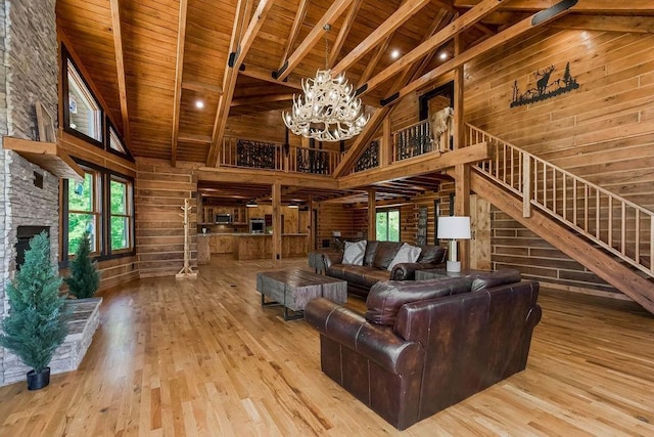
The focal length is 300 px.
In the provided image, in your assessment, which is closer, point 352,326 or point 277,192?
point 352,326

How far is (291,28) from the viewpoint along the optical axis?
5699 millimetres

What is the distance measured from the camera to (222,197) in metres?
11.9

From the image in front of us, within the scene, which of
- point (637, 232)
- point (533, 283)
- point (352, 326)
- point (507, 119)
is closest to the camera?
point (352, 326)

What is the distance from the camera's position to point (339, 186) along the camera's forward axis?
8.90 metres

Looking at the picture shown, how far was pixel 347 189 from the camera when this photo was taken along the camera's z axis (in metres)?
9.09

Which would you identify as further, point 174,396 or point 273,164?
point 273,164

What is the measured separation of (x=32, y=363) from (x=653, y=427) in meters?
4.22

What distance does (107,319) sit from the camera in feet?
12.7

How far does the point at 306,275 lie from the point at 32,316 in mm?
2821

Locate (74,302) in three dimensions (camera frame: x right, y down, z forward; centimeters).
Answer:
(-301, 100, 355)

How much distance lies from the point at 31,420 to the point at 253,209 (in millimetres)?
11619

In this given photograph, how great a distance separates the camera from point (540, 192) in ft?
18.4

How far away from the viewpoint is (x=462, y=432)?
1774mm

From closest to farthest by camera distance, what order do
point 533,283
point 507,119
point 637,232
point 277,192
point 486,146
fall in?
1. point 533,283
2. point 637,232
3. point 486,146
4. point 507,119
5. point 277,192

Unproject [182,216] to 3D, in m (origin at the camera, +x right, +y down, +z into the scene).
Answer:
(-3.52, -0.05, 7.25)

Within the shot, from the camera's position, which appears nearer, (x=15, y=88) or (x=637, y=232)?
(x=15, y=88)

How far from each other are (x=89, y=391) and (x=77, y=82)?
504 cm

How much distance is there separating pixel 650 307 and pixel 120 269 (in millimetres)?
8655

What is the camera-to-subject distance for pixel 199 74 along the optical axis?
18.2 feet

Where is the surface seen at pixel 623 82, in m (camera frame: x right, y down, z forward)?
(4.64, -2.12, 4.66)

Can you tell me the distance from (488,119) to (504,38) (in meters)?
2.33

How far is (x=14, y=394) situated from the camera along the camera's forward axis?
7.23 feet
